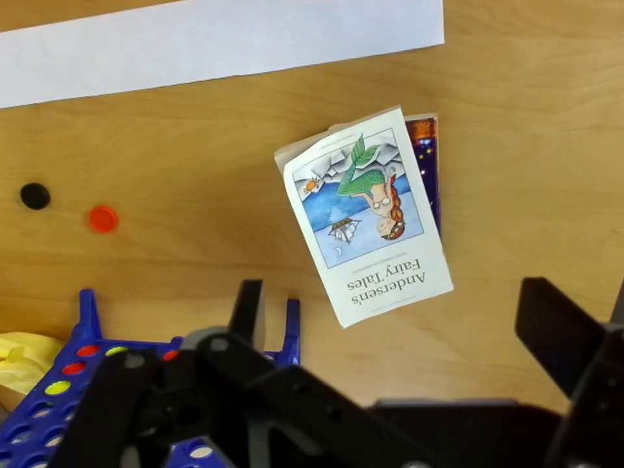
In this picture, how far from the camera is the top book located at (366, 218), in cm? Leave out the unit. 46.7
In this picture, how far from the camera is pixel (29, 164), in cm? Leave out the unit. 54.3
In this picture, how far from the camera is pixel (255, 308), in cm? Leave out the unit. 13.5
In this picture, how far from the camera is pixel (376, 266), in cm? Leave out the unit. 48.7
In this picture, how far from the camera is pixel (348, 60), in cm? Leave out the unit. 46.9
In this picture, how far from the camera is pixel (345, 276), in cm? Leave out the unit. 48.7
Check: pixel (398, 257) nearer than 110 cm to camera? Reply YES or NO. YES
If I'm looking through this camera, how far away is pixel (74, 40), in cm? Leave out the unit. 48.6
